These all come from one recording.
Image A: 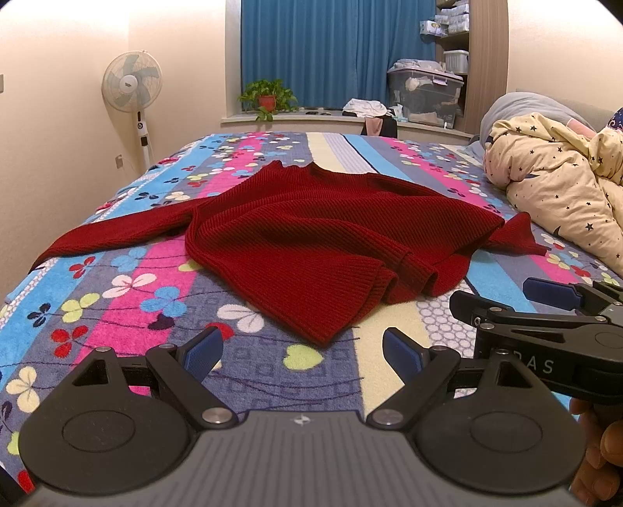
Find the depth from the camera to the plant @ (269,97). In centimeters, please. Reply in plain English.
The camera is separated from the plant @ (269,97) by 196.2cm.

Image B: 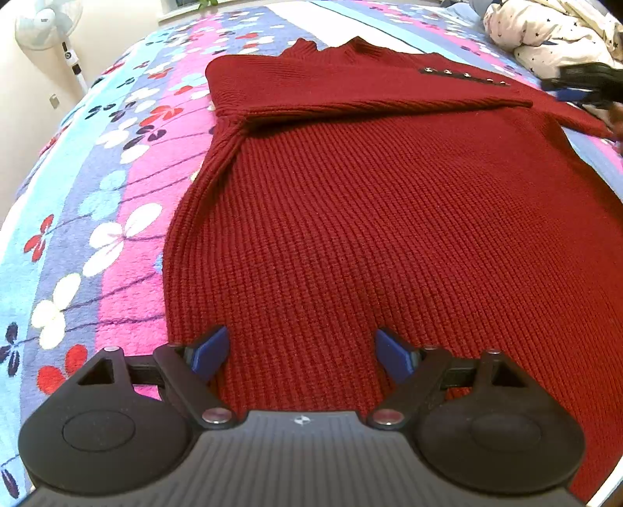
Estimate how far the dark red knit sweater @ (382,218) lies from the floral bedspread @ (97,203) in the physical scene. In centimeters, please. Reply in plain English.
The distance separating the floral bedspread @ (97,203) and the dark red knit sweater @ (382,218) is roughly 27.3cm.

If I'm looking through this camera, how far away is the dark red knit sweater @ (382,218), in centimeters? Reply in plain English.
The dark red knit sweater @ (382,218) is at a depth of 19.1cm.

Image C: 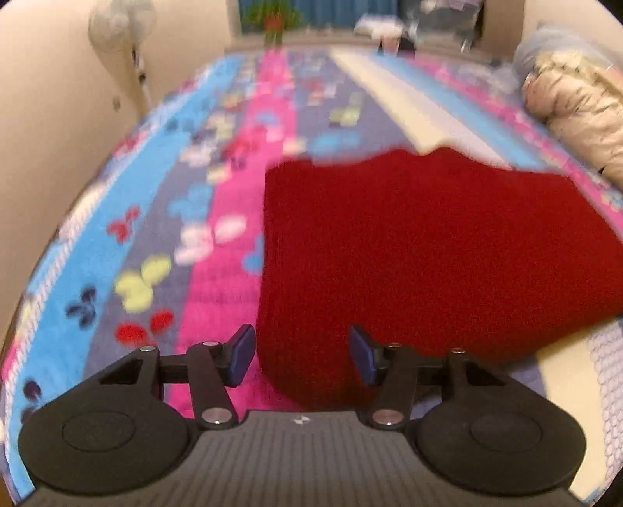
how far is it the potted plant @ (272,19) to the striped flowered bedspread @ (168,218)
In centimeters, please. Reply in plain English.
The segment joining the potted plant @ (272,19) and the striped flowered bedspread @ (168,218) has a length of 200.0cm.

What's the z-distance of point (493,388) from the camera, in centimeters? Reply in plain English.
Relative to the camera, point (493,388) sits at a depth of 6.3cm.

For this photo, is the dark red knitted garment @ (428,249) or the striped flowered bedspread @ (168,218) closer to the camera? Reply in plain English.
Looking at the dark red knitted garment @ (428,249) and the striped flowered bedspread @ (168,218), the camera sits closer to the dark red knitted garment.

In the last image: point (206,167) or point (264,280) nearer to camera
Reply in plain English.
Depth-wise, of point (206,167) and point (264,280), the nearer is point (264,280).

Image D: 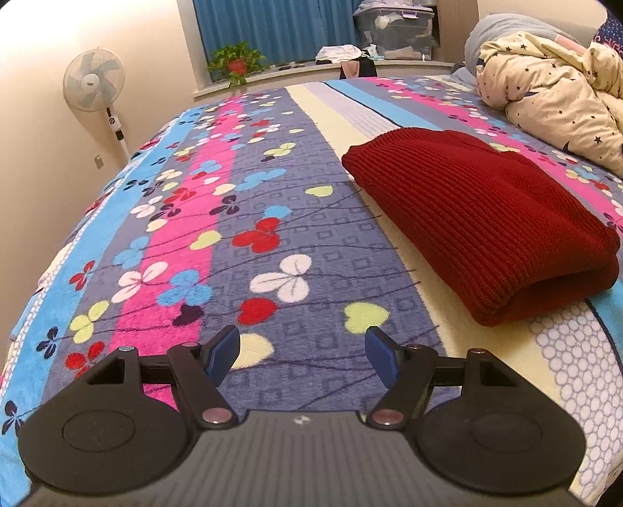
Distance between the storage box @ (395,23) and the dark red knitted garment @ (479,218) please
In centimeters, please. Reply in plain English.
A string stretched from the storage box @ (395,23) to the dark red knitted garment @ (479,218) would measure 222.9cm.

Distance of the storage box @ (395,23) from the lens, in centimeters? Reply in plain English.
The scene depth at the storage box @ (395,23) is 152.1cm.

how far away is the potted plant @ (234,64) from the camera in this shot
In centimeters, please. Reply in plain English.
The camera is separated from the potted plant @ (234,64) by 172.0cm.

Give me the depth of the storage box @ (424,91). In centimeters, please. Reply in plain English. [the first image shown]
The storage box @ (424,91) sits 182.9cm from the camera.

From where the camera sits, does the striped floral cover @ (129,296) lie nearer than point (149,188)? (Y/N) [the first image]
Y.

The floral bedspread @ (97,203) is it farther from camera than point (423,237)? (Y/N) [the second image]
Y.

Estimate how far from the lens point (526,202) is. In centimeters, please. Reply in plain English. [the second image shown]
Seen from the camera, point (526,202) lies at a depth of 19.8cm.

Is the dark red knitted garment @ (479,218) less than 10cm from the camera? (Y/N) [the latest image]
N.

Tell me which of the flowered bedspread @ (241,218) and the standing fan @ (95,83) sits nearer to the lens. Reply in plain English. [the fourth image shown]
Comparing the flowered bedspread @ (241,218) and the standing fan @ (95,83), the smaller distance from the camera belongs to the flowered bedspread.

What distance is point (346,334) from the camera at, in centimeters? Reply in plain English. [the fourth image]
From where the picture was taken, point (346,334) is about 23.9cm away.

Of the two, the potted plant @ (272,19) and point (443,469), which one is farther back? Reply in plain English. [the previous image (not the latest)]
Looking at the potted plant @ (272,19) and point (443,469), the one further back is the potted plant @ (272,19).

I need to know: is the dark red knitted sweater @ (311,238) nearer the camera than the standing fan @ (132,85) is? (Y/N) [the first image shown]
Y.

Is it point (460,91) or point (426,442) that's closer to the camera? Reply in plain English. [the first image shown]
Of point (460,91) and point (426,442), the lower depth value goes to point (426,442).

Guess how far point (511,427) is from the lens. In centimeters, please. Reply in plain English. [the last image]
The distance between the camera and point (511,427) comes out to 4.6cm.

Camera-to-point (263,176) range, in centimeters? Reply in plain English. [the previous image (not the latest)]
The picture puts point (263,176) at a depth of 39.6cm.

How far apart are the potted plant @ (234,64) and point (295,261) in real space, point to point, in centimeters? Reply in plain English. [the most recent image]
The real-world distance between the potted plant @ (234,64) and point (295,261) is approximately 206.8cm.

